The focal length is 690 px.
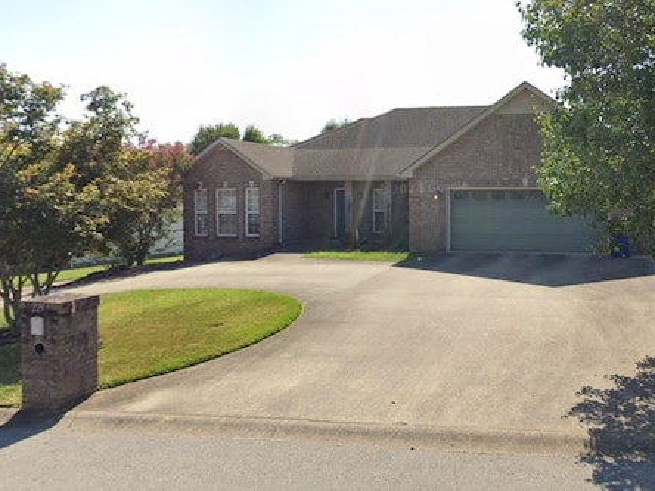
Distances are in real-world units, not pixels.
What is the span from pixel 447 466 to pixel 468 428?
967 millimetres

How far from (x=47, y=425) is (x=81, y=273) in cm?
2058

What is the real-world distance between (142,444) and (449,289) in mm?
9788

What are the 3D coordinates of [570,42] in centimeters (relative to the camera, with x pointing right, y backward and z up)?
(295, -853, 248)

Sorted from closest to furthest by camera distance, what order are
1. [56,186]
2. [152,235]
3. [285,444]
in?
[285,444] → [56,186] → [152,235]

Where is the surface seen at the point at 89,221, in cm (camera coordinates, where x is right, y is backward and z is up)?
(-376, -1086, 37)

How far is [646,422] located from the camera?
23.1 feet

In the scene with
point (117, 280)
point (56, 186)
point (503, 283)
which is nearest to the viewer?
point (56, 186)

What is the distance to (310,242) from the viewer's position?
91.6 feet

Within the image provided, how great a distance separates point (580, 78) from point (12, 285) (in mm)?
9841

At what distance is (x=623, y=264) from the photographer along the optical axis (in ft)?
63.0

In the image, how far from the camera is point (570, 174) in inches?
385

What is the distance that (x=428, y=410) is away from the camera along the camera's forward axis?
7.56m

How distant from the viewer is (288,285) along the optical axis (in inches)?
653

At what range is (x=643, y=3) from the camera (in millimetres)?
7946

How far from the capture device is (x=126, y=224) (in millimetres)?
12457

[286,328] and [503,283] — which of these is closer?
[286,328]

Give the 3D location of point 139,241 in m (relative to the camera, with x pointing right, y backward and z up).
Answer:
(-6.96, -25.53, 0.16)

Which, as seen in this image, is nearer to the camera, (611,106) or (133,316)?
(611,106)

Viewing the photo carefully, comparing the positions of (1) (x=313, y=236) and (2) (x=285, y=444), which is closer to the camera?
(2) (x=285, y=444)

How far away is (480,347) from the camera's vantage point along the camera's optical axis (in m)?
10.3

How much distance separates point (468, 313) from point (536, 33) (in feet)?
17.7

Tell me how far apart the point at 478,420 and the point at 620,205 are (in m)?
4.01
